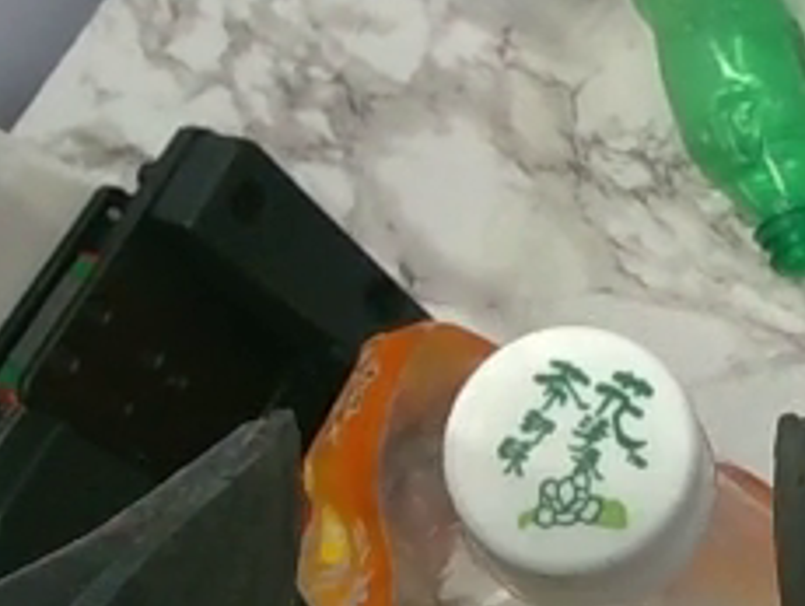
Query: Comparing the small white cap located at <579, 464> with the slim green bottle located at <750, 103>, which is smaller in real life?
Result: small white cap
Query: Looking at the picture, would you say the slim green bottle located at <750, 103> is left or right of the small white cap located at <579, 464>?
Result: right
Query: From the camera's point of view, does the slim green bottle located at <750, 103> need to move closer or farther to get to the small white cap located at <579, 464>?
Result: closer
Query: Holding the camera still, in which sideways direction must the wide orange bottle located at <540, 562> be moved to be centred in the image?
Result: left
Query: To get the slim green bottle located at <750, 103> over to the wide orange bottle located at <540, 562>, would it have to move closer to the camera or farther from the camera?
Result: closer
